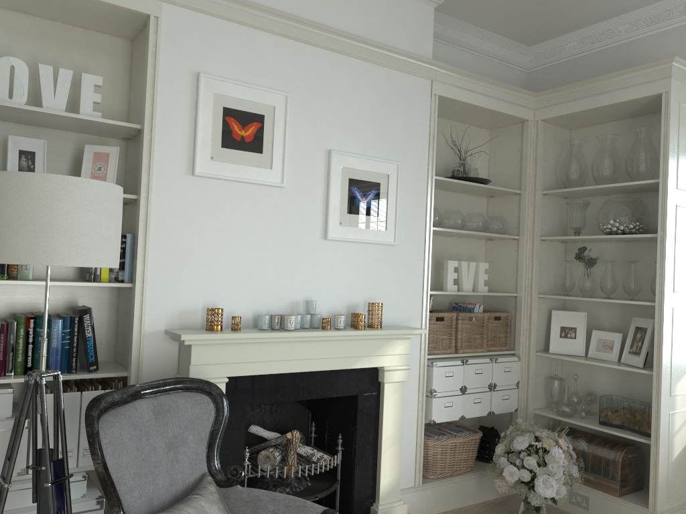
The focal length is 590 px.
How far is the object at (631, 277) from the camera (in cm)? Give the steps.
Edges: (632, 261), (632, 298)
Actual size ≈ 24.1 cm
Apparent size = 298 - 261 = 37 px
Distance = focal length · actual size / apparent size = 590 · 24.1 / 37 = 384.3 cm
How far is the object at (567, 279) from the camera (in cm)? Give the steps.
Edges: (566, 260), (566, 295)
Actual size ≈ 24.7 cm
Apparent size = 295 - 260 = 35 px
Distance = focal length · actual size / apparent size = 590 · 24.7 / 35 = 416.4 cm
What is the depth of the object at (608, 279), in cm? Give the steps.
Edges: (608, 261), (608, 298)
Actual size ≈ 24.8 cm
Apparent size = 298 - 261 = 37 px
Distance = focal length · actual size / apparent size = 590 · 24.8 / 37 = 395.5 cm
